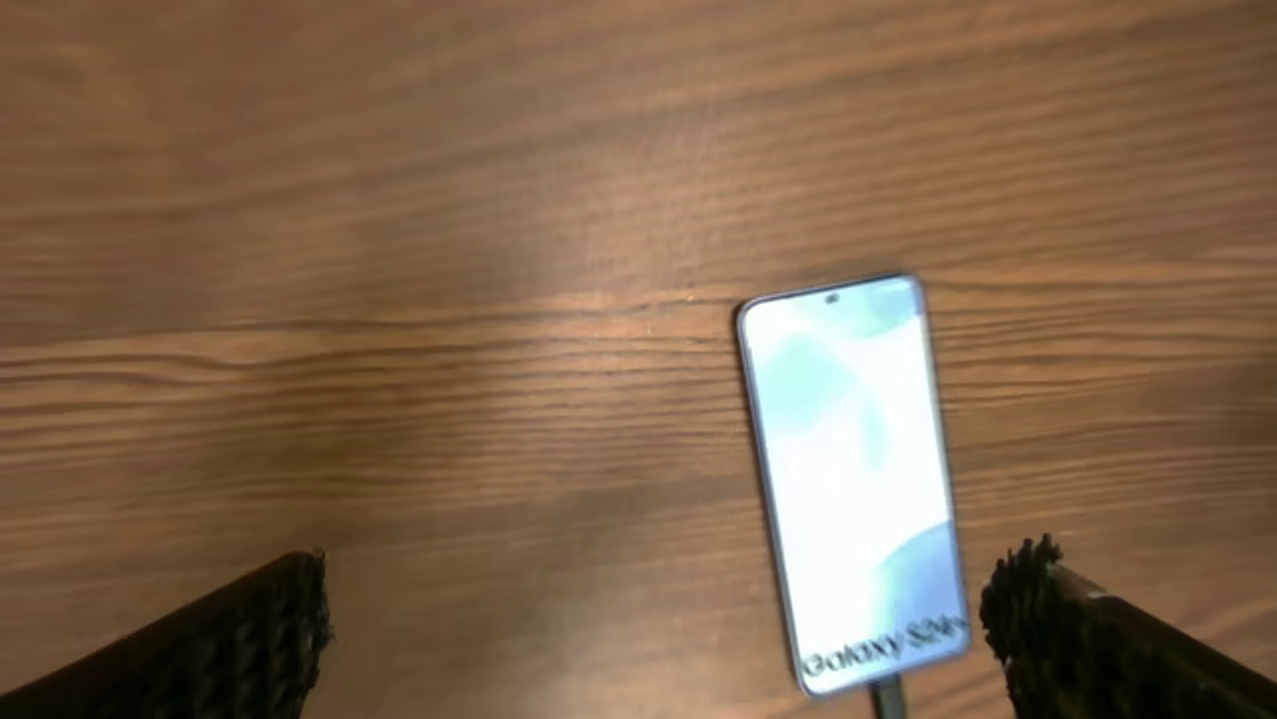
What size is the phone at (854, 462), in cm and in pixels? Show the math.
Physical span ~ 15.7 cm
Edge pixels: (826, 286), (889, 674)
Apparent span = sqrt((889 - 826)**2 + (674 - 286)**2) = 393 px
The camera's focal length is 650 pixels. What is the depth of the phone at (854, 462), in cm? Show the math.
Depth = focal length * physical span / apparent span = 650 * 15.7 / 393 = 26.0 cm
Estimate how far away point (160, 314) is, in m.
0.212
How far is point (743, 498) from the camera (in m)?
0.252
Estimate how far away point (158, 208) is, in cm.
21.1
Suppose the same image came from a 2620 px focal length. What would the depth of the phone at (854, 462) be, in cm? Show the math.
Depth = focal length * physical span / apparent span = 2620 * 15.7 / 393 = 104.7 cm
